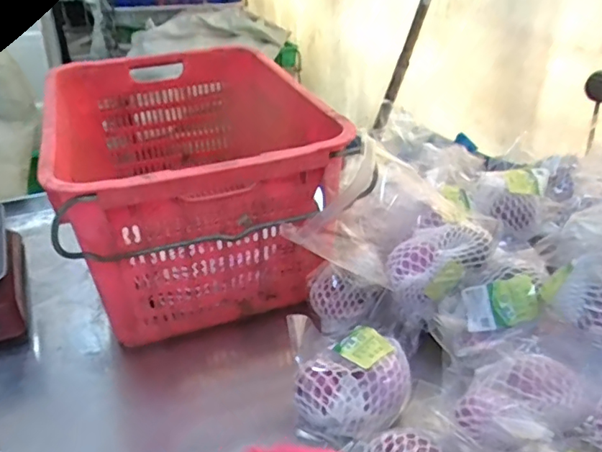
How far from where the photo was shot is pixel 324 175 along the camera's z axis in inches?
29.85

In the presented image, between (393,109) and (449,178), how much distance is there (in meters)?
0.535

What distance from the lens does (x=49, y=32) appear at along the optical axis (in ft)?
8.081

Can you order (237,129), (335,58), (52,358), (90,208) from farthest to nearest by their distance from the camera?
(335,58), (237,129), (52,358), (90,208)

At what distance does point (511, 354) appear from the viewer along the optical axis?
60.5 cm

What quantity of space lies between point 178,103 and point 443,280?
29.70 inches

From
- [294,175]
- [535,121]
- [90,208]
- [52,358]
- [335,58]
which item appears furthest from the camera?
[335,58]

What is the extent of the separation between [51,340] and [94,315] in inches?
2.92

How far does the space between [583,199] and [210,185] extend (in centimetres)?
65.5

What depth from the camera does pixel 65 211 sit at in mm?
688

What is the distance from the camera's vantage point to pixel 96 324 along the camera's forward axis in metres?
0.892

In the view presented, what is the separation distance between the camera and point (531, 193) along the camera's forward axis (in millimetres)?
902

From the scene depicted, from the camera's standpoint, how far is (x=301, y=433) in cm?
65.6

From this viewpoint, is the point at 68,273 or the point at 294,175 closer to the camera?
the point at 294,175

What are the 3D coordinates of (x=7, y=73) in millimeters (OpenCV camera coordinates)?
(-1094, -570, 2031)

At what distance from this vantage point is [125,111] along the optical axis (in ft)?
3.926

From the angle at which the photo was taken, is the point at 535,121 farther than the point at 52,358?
Yes

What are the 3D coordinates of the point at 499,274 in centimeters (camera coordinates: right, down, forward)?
(26.8, 6.6, 73.7)

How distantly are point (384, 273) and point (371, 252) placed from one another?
1.81 inches

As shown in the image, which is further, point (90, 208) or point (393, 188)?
point (393, 188)

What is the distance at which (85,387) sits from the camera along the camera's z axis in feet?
2.565

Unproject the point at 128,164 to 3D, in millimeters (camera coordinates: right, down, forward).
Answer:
(-400, -143, 1263)

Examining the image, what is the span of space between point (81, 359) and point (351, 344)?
1.385 ft
